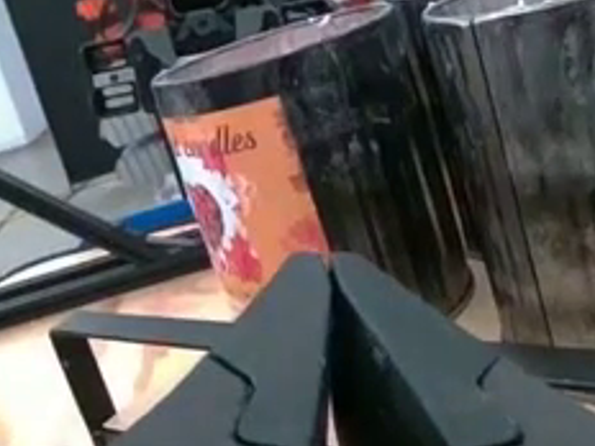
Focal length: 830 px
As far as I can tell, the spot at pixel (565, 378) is fourteen centimetres from the camera.
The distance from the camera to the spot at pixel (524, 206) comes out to eighteen centimetres.
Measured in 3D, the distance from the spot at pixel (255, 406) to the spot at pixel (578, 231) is thirteen centimetres.
